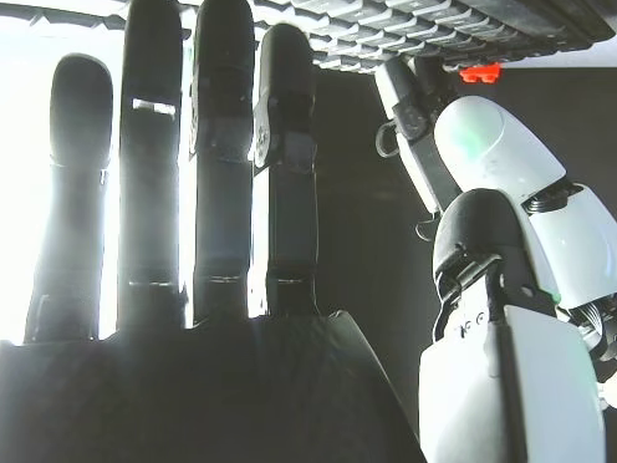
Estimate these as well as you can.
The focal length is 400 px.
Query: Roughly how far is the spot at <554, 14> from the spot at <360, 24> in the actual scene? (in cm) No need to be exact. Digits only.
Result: 9
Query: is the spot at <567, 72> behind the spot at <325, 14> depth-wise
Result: yes
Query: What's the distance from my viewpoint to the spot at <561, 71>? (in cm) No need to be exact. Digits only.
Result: 52
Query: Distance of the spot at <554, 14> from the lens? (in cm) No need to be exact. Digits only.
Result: 18
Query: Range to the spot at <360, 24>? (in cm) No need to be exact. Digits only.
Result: 17
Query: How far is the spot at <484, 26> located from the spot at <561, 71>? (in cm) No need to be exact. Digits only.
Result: 43
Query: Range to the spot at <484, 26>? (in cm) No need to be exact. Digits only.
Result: 18
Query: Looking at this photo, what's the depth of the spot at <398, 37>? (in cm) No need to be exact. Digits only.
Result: 20
